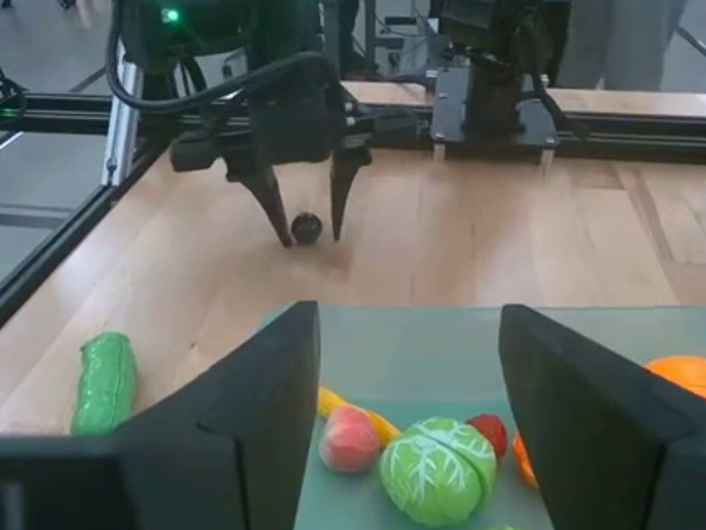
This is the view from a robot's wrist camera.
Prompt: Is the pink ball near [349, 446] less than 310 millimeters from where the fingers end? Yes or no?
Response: Yes

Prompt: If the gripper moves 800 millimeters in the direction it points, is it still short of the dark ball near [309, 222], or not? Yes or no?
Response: No

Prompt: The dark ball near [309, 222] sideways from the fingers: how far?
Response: 2 inches to the left

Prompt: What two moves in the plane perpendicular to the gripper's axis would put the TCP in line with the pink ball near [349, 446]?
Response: 1 inch to the left, 5 inches down

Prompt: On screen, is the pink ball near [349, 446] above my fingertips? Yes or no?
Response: No

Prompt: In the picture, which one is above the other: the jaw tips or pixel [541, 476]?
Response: The jaw tips

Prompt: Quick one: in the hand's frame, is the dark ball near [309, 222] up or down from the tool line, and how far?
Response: 3 inches down

